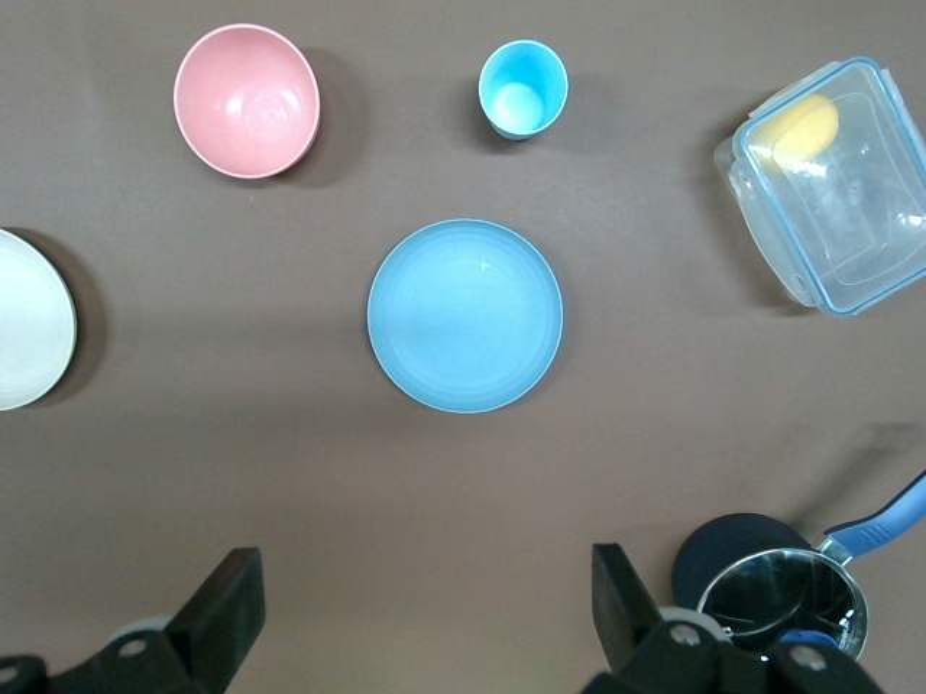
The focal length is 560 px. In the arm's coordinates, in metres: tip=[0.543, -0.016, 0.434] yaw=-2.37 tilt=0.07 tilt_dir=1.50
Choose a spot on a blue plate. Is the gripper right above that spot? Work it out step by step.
Blue plate: pixel (465, 311)
Where the gripper would land: (473, 339)
Error right in the image ≈ -0.008 m
Error up in the image ≈ 0.030 m
Image right, in the arm's axes = (cos(yaw), sin(yaw)) = (cos(-2.37), sin(-2.37)) = (-0.717, -0.697)
Image up, in the arm's axes = (-sin(yaw), cos(yaw)) = (0.697, -0.717)
Move = error right · image right + error up · image up = -0.008 · (-0.717, -0.697) + 0.030 · (0.697, -0.717) = (0.027, -0.016) m
New position = tip + move = (0.543, -0.016) + (0.027, -0.016) = (0.570, -0.032) m
Length of the move = √(0.027² + (-0.016)²) = 0.031 m
Lined up (within 0.02 m)? 0.031 ≥ 0.02, so no
